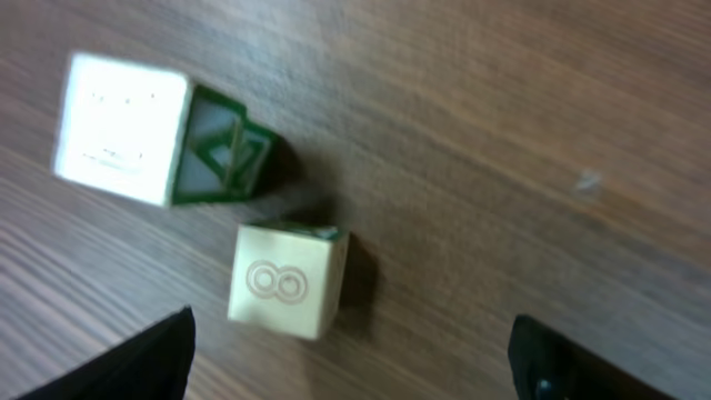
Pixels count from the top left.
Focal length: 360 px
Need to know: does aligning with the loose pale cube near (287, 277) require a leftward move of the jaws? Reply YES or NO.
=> YES.
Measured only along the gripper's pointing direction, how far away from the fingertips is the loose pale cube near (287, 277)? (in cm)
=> Approximately 1.3 centimetres.
